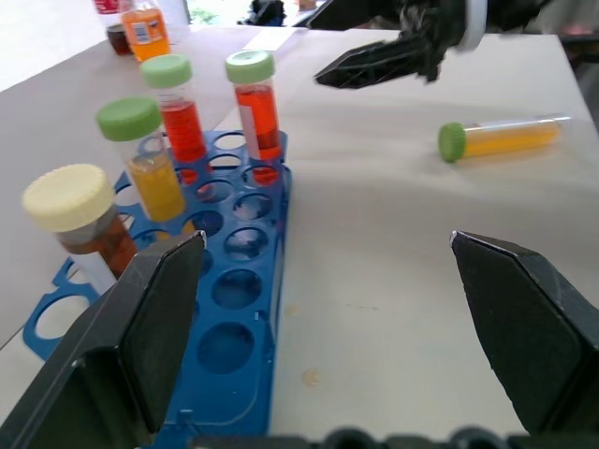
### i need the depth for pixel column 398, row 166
35.4 cm

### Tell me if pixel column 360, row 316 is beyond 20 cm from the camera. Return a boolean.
true

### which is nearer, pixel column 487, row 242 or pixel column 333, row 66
pixel column 487, row 242

